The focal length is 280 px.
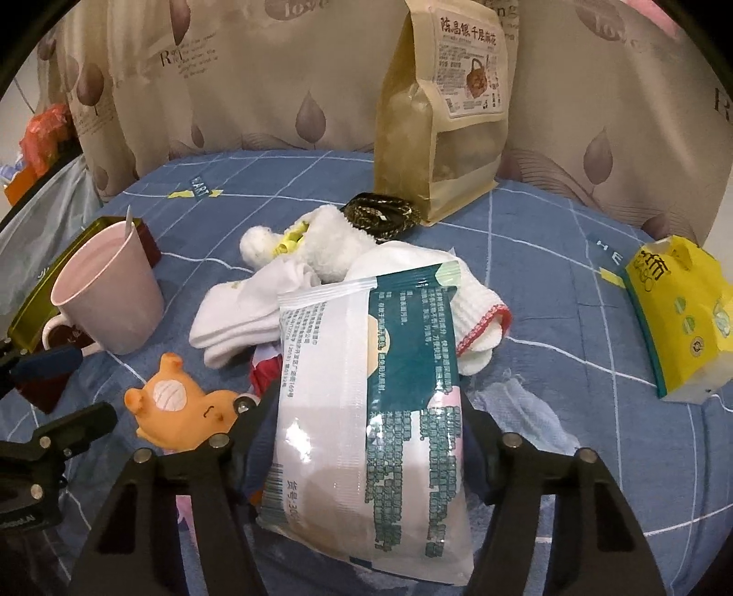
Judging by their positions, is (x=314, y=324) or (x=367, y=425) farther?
(x=314, y=324)

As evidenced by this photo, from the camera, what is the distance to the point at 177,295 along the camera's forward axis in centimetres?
21.0

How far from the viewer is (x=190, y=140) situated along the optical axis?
1.497ft

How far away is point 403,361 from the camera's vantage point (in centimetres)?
9.9

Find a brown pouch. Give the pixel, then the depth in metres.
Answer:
(449, 105), 0.185 metres

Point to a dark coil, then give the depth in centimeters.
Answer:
(380, 215), 23.8 centimeters

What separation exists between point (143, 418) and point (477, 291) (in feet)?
0.590

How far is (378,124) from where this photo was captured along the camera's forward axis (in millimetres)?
220

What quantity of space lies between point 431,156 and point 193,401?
24.1 cm

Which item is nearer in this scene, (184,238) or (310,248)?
(310,248)

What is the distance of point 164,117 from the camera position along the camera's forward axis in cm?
41.8

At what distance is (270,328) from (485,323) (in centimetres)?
10.9

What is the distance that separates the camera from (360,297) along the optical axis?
11.9 centimetres

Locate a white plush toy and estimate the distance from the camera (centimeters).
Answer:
(320, 243), 16.9 centimeters

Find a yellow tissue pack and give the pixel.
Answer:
(678,311)

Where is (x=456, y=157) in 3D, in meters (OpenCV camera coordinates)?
(0.086, -0.144, 0.226)

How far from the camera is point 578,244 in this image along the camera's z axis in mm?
245

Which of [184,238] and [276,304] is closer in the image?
[276,304]

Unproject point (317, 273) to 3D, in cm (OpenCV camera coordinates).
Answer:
(-2.9, -2.2, 16.9)

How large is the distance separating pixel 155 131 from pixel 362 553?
0.831 m

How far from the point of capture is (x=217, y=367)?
15.3 cm
